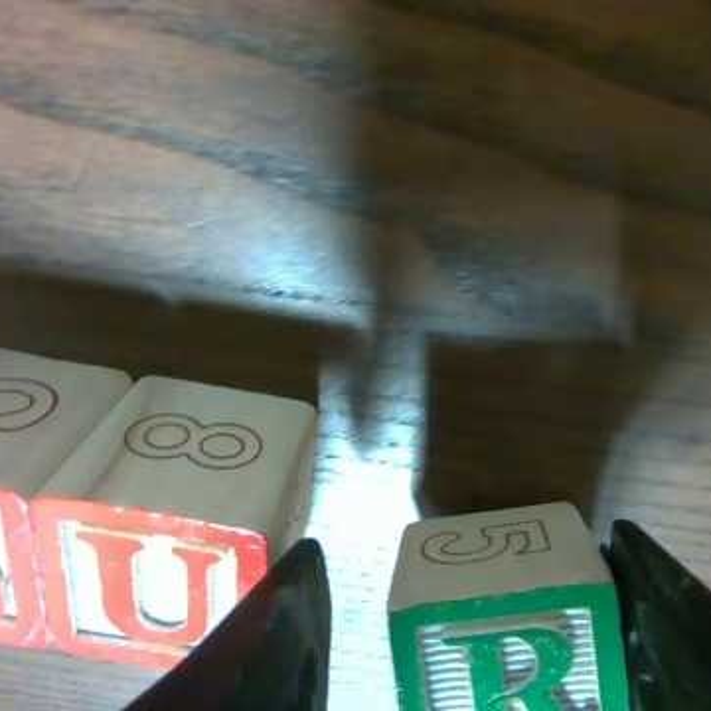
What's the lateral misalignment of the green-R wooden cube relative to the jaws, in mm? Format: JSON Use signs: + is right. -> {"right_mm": 8}
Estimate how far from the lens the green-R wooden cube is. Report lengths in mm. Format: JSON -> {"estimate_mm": 83}
